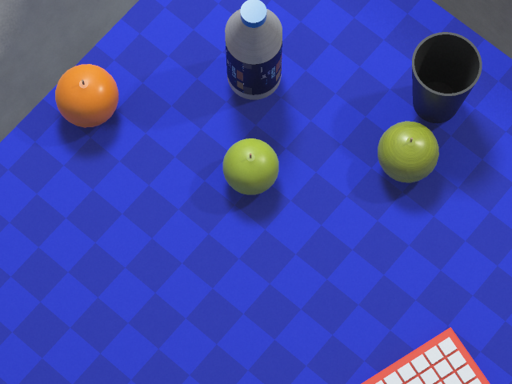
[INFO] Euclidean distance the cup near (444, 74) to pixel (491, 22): 2.0 feet.
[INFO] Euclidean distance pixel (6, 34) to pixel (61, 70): 0.9 feet.
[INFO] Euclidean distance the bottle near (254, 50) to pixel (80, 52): 3.0 feet.
